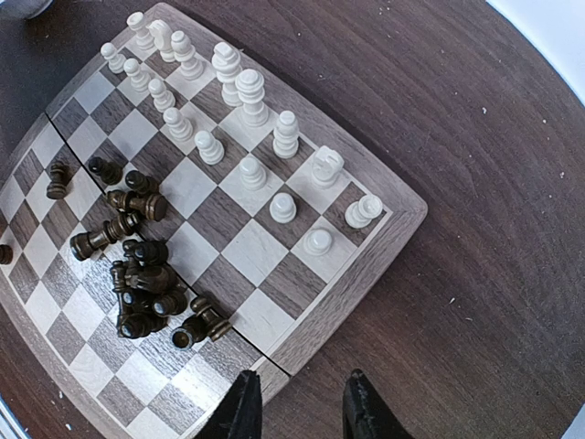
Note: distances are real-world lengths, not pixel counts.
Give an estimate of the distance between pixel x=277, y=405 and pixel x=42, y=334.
~7.4 inches
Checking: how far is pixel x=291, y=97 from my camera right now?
~8.1 inches
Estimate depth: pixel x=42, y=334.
~6.6 inches
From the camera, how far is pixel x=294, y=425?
~7.6 inches
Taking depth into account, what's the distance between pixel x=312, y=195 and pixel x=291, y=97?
~2.8 inches
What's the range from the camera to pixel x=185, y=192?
~7.5 inches
